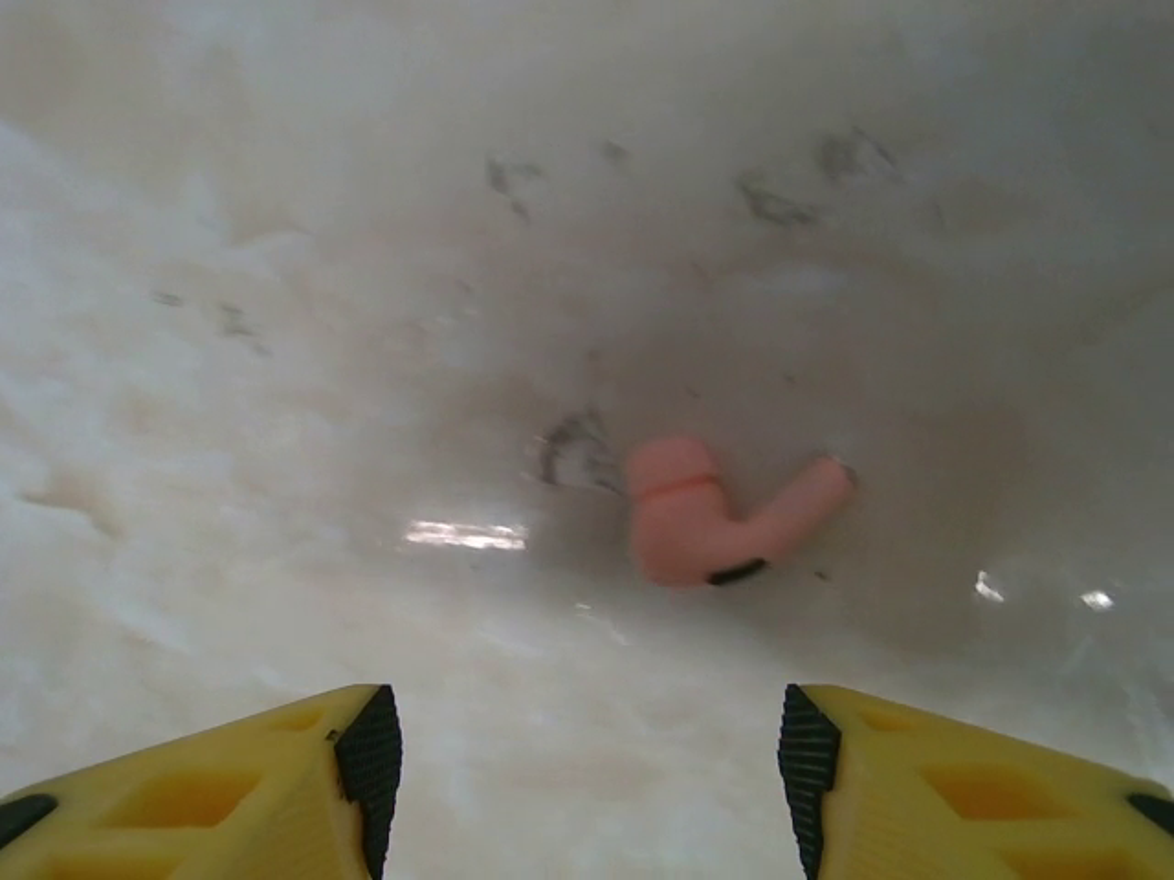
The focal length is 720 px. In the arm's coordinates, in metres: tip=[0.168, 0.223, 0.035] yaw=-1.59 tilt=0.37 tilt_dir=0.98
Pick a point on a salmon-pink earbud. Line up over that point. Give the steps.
Salmon-pink earbud: pixel (690, 541)
Going straight down, the gripper lands at: (640, 626)
Offset right in the image ≈ 0.009 m
Offset up in the image ≈ 0.019 m
Image right, in the arm's axes = (cos(yaw), sin(yaw)) = (cos(-1.59), sin(-1.59)) = (-0.019, -1.000)
Image up, in the arm's axes = (-sin(yaw), cos(yaw)) = (1.000, -0.019)
Move = offset right · image right + offset up · image up = 0.009 · (-0.019, -1.000) + 0.019 · (1.000, -0.019) = (0.019, -0.009) m
Goal = tip + move = (0.168, 0.223) + (0.019, -0.009) = (0.187, 0.214) m
Length of the move = √(0.019² + (-0.009)²) = 0.021 m
Already lined up (within 0.02 m)? 0.021 ≥ 0.02, so no
